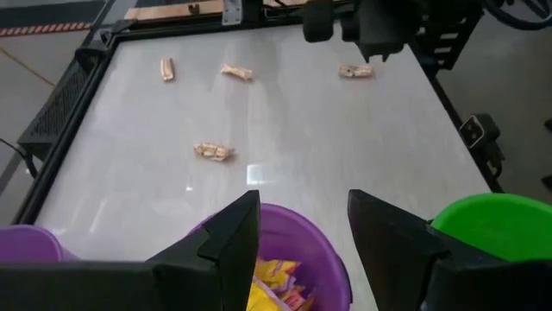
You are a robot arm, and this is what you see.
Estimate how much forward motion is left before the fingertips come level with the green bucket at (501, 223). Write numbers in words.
six inches
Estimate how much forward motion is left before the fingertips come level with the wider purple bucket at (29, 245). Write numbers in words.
seven inches
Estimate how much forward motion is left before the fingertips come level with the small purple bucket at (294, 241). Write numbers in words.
six inches
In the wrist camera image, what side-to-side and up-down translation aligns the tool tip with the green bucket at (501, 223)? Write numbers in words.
right: nine inches, then down: four inches
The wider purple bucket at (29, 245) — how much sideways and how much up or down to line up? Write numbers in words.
left: twelve inches, then down: six inches
